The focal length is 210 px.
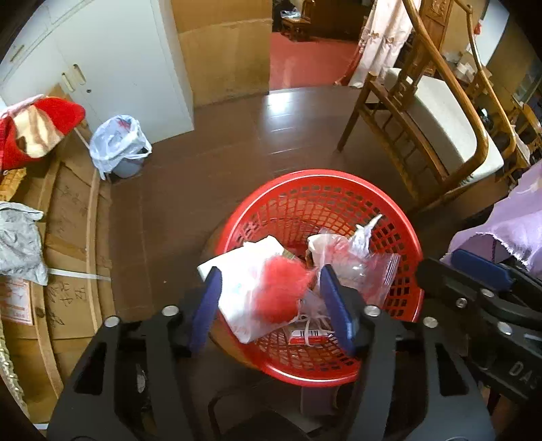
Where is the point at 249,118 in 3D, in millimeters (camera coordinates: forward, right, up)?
(1033, -121, 526)

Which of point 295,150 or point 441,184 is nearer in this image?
point 441,184

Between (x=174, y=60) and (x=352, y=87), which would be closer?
(x=174, y=60)

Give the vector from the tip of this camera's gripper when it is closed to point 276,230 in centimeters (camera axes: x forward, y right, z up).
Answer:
(13.9, 0.7, 1.7)

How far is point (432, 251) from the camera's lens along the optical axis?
76.1 cm

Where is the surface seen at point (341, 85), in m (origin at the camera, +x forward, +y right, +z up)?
(1.308, 0.533, 1.004)

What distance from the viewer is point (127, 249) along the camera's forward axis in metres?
0.694

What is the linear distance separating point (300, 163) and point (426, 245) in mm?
712

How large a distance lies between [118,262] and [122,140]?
496 millimetres

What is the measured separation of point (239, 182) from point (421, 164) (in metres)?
0.687

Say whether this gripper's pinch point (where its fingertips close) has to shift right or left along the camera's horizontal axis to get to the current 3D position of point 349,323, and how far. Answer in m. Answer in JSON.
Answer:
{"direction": "right", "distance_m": 0.030}

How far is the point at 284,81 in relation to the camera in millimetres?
1356

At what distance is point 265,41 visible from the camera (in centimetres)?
91.5

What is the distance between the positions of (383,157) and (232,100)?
0.928 meters

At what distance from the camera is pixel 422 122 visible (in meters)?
0.455

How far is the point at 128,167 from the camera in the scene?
756 mm

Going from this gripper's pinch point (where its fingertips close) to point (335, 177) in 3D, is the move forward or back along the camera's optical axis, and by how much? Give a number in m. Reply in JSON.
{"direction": "forward", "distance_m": 0.079}

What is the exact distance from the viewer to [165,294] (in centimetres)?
64.6

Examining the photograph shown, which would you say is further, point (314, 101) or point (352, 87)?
point (352, 87)

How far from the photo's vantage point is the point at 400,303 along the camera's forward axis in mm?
180

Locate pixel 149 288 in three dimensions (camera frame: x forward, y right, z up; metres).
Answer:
(0.647, -0.451, -0.266)

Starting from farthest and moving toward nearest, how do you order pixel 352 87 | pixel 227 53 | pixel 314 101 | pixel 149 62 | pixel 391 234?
pixel 352 87 → pixel 314 101 → pixel 227 53 → pixel 149 62 → pixel 391 234

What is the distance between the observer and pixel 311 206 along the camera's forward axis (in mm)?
252

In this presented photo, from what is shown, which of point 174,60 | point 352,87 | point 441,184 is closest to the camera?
point 441,184

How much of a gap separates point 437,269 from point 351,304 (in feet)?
0.188

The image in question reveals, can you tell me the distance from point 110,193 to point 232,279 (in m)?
0.981

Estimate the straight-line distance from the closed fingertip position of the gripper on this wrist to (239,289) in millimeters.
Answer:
46
